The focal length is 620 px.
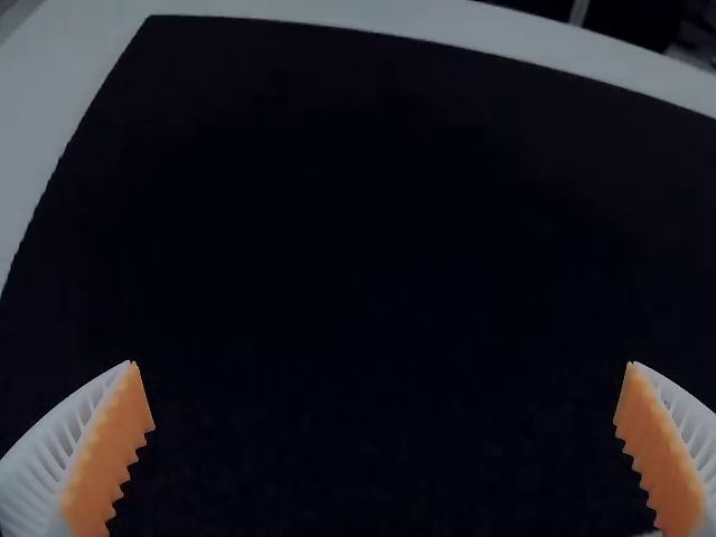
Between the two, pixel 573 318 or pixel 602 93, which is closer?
pixel 573 318

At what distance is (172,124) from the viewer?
494mm

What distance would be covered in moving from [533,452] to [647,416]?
0.806ft

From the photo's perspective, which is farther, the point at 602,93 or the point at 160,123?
the point at 602,93

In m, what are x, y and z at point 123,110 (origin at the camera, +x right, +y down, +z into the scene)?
(-0.245, -0.155, 0.498)

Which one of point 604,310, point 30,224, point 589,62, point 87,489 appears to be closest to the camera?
point 87,489

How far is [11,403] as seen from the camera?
28.5 cm

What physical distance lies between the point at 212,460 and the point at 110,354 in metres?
0.092

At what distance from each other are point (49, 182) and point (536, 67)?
24.19 inches

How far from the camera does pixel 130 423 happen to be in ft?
0.339

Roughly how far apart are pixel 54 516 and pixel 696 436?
11.8cm

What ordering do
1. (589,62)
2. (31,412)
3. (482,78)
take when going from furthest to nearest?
(589,62) > (482,78) > (31,412)

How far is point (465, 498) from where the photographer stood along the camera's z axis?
319mm

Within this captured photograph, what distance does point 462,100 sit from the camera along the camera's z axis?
634mm

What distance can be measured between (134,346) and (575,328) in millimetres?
299

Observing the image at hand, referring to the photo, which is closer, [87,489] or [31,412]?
[87,489]

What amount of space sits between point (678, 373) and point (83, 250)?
0.443 m

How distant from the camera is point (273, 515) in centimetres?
28.9

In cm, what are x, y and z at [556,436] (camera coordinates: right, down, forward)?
(10.3, 9.7, 35.9)

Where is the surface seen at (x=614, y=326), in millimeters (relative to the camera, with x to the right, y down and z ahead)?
(169, 35, 438)

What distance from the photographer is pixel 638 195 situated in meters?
0.586

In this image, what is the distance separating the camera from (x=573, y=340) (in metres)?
0.419

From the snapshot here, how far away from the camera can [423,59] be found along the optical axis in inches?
27.08
